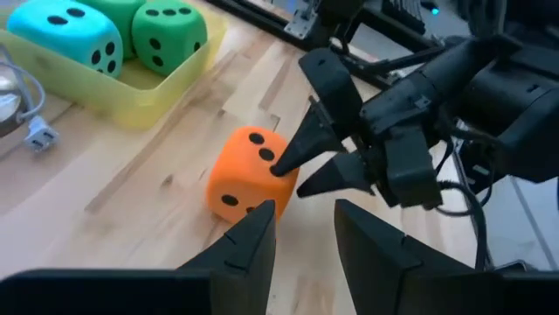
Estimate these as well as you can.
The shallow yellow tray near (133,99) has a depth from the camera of 30.2 centimetres.
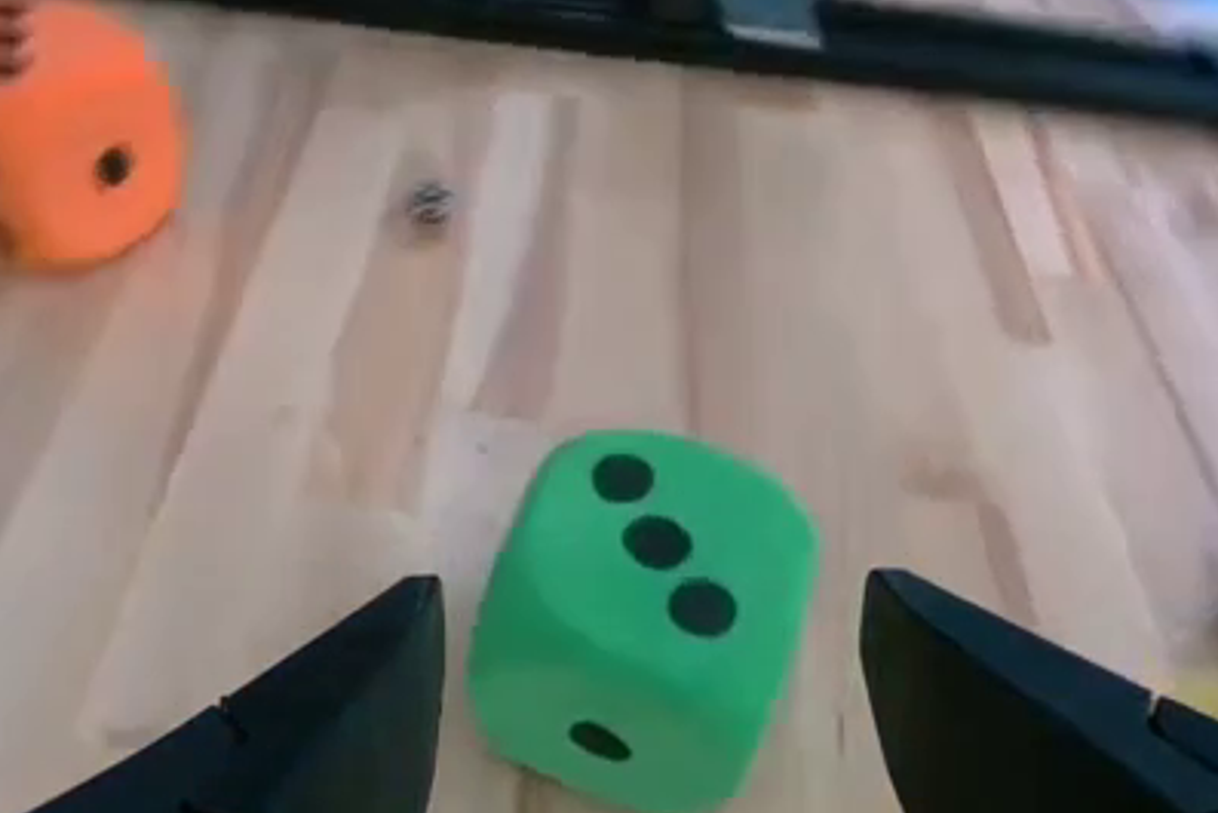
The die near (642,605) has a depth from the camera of 24.3 centimetres.
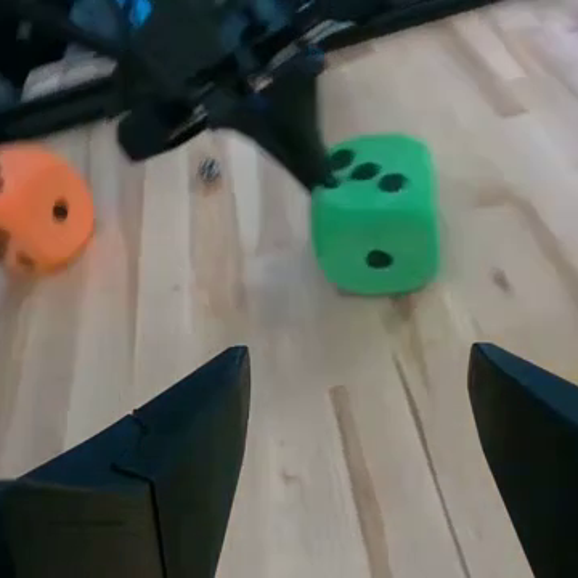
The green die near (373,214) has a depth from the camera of 30.2 centimetres.
